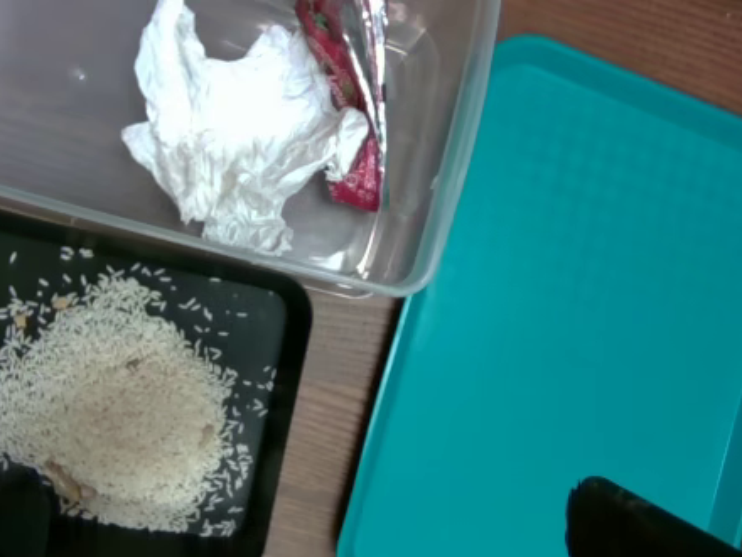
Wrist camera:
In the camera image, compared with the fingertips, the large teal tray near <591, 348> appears higher.
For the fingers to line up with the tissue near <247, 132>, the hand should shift 0.038 metres to the left.
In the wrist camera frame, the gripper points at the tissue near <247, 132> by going up.
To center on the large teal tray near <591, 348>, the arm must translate right.
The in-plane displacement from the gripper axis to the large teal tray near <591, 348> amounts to 0.207 metres to the right and 0.133 metres down.
